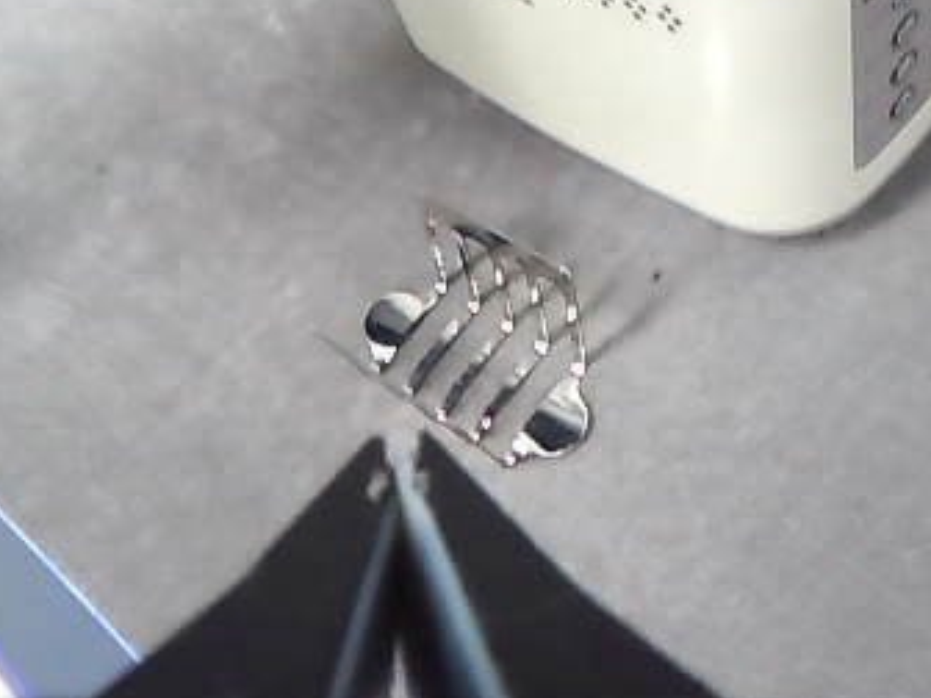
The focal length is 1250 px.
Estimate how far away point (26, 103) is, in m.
0.691
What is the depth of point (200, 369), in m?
0.567
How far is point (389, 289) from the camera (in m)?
0.559
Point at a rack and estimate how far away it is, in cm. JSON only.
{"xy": [483, 342], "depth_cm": 53.2}
